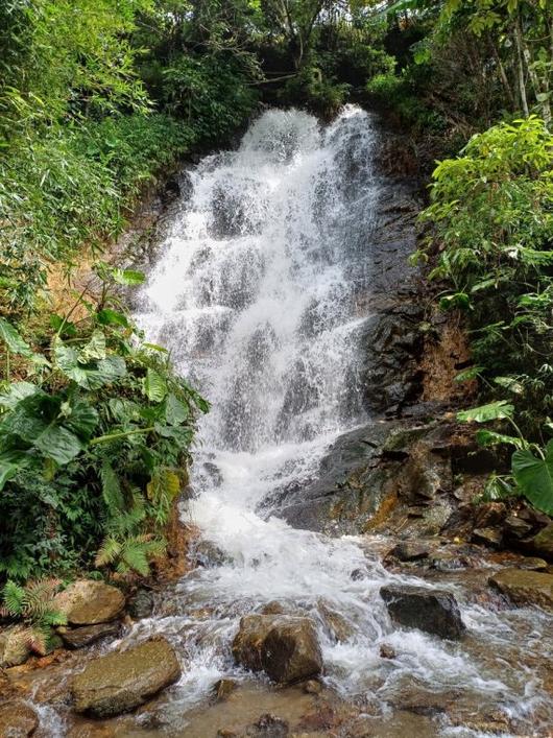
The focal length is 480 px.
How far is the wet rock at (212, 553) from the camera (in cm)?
509.8
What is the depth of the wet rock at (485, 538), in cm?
483.6
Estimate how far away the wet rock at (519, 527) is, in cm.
470.7
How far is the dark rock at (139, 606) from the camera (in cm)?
403.3
